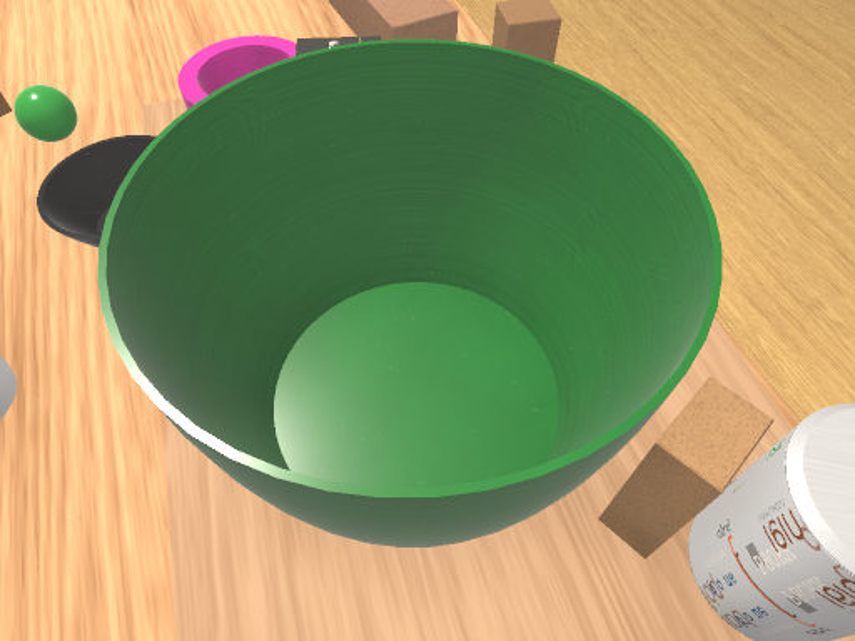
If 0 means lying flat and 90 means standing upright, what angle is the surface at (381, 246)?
Roughly 74°.
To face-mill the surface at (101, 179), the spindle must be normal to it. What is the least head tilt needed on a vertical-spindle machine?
Roughly 59°.
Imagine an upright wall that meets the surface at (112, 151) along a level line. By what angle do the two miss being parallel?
Roughly 27°.
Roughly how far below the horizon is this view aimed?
Roughly 55°.
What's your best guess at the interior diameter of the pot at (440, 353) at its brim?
Roughly 22.5 centimeters.
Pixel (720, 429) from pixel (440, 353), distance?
Roughly 17.4 centimeters.
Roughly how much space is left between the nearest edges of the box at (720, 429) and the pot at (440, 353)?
Roughly 1.0 centimeters.
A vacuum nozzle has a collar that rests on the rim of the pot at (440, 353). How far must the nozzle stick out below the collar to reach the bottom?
Roughly 15.3 centimeters.
